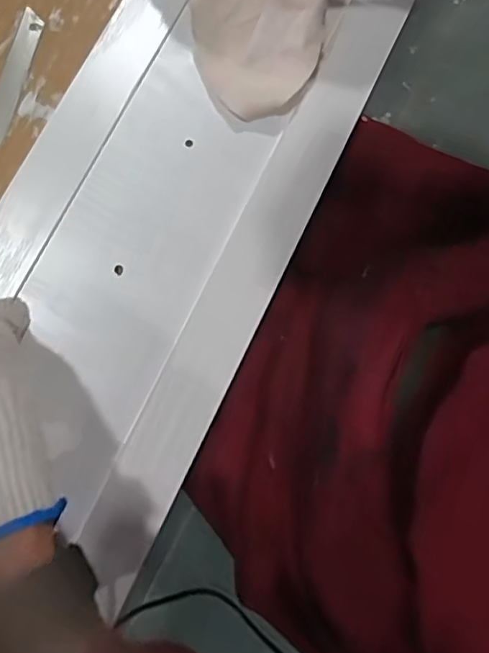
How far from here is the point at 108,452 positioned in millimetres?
365

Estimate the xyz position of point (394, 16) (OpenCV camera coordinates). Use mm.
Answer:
(104, -214, 379)

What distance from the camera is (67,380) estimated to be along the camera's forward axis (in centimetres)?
35.9

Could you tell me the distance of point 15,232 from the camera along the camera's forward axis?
13.25 inches

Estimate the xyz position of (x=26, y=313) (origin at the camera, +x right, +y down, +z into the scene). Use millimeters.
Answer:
(-135, -9, 347)

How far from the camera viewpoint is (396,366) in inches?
15.22

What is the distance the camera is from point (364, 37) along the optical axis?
37.9 centimetres

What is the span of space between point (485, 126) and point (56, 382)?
1.205 m

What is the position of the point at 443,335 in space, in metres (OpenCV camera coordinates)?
(0.106, -0.003, 0.365)

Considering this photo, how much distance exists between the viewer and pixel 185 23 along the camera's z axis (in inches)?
13.76

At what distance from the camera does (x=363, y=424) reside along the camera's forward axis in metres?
0.391

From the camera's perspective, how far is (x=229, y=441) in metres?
0.482

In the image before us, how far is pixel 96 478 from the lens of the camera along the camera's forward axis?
0.364 meters
